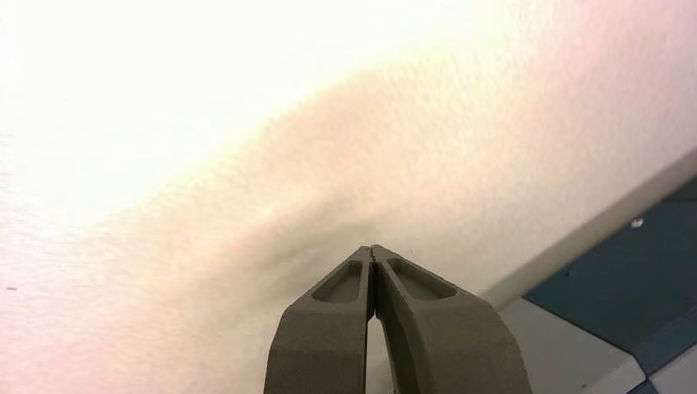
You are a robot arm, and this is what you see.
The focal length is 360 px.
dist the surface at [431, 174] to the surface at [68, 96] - 20.7 cm.
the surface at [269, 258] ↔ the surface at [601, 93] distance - 21.8 cm.
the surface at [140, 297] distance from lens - 19.8 cm.
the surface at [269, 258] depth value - 20.2 cm.
